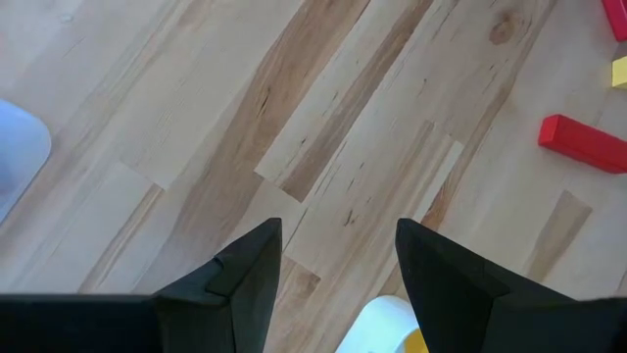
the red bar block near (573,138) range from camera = 10.2 in
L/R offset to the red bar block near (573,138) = Right: 8.0 in
